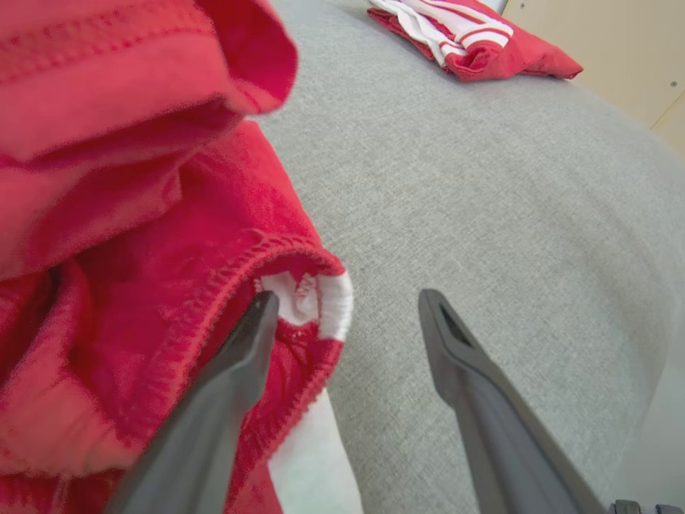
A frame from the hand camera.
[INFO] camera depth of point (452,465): 0.122 m
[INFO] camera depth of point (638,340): 0.182 m
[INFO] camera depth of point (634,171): 0.299 m
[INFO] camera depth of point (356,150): 0.208 m
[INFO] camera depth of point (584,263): 0.204 m
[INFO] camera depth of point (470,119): 0.269 m
